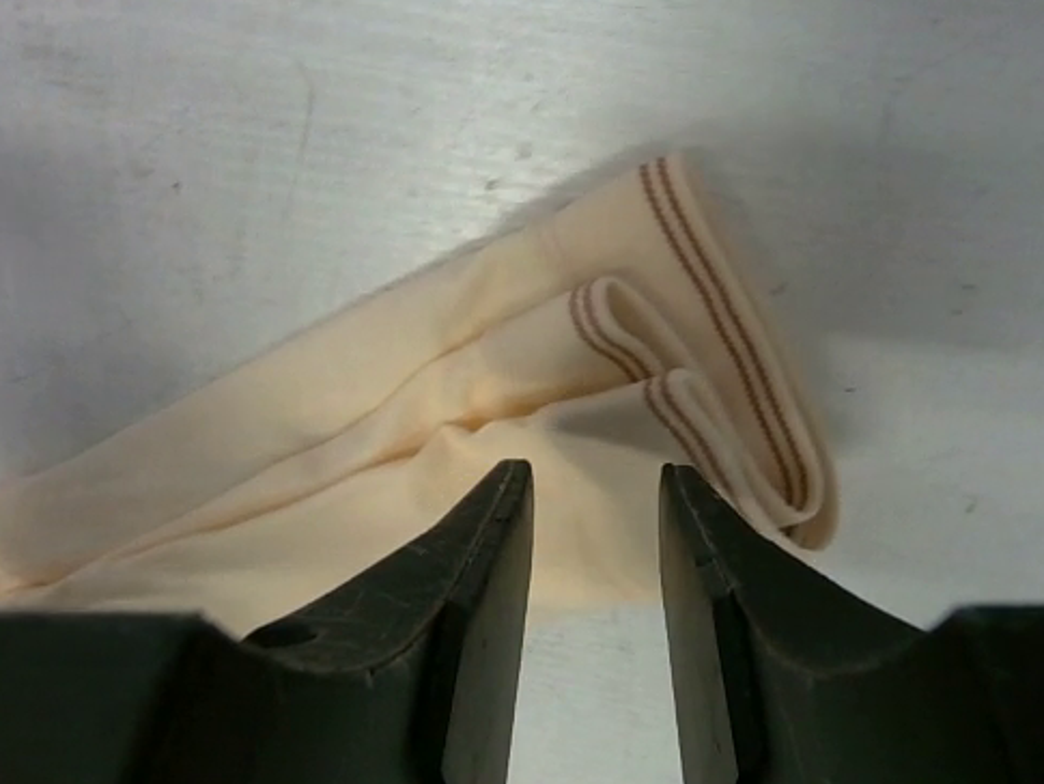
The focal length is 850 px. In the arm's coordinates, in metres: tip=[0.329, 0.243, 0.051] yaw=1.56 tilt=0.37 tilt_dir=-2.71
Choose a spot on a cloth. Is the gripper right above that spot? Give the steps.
Cloth: at (597, 347)
Where the gripper would land: (596, 404)
Gap right in the image ≈ -0.002 m
Gap up in the image ≈ 0.008 m
Image right, in the arm's axes = (cos(yaw), sin(yaw)) = (cos(1.56), sin(1.56)) = (0.011, 1.000)
Image up, in the arm's axes = (-sin(yaw), cos(yaw)) = (-1.000, 0.011)
Move = gap right × image right + gap up × image up = -0.002 × (0.011, 1.000) + 0.008 × (-1.000, 0.011) = (-0.008, -0.002) m
New position = tip + move = (0.329, 0.243) + (-0.008, -0.002) = (0.321, 0.241) m
Length of the move = √((-0.008)² + (-0.002)²) = 0.008 m
Lined up (within 0.02 m)? 0.008 < 0.02, so yes
